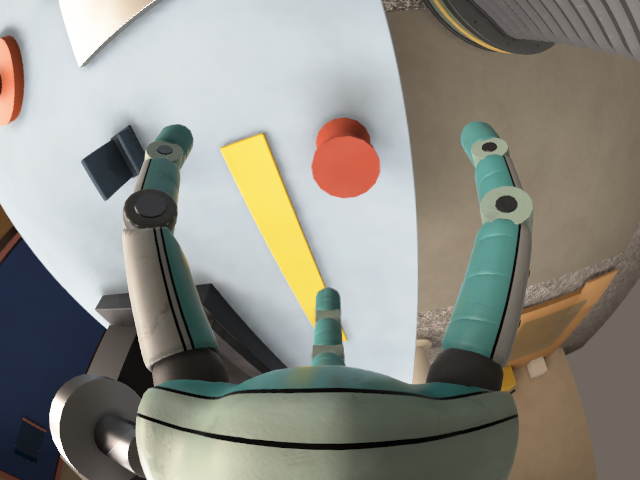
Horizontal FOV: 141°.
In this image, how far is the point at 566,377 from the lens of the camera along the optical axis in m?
2.199

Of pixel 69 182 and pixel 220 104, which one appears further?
pixel 69 182

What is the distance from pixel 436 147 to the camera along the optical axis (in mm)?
978

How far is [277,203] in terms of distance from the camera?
279 millimetres

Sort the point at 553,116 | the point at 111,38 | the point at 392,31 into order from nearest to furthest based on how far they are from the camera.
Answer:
1. the point at 111,38
2. the point at 392,31
3. the point at 553,116

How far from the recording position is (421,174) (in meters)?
1.067

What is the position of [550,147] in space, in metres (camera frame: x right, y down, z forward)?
(1.151, -0.462, 0.879)

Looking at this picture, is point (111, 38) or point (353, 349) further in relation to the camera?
point (353, 349)

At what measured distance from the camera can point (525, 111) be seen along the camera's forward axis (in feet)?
2.625

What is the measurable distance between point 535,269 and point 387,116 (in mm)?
1969

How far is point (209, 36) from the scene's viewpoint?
0.167 m

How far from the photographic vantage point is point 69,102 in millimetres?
186

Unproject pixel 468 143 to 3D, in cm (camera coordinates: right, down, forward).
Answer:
(6.5, -4.2, 9.5)

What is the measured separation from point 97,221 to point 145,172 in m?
0.381

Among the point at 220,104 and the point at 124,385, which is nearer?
the point at 220,104

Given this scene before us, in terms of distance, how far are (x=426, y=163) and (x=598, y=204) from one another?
1438 millimetres

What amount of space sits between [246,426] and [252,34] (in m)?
0.250

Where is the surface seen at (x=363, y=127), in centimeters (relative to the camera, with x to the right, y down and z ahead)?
(3.9, -10.2, 21.9)

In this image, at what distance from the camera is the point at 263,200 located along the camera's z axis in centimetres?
27.7

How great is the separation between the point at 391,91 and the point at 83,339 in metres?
3.488

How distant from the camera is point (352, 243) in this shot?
31.8 centimetres

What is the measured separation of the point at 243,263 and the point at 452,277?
1502 mm

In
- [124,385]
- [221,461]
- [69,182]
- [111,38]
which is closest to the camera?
[221,461]
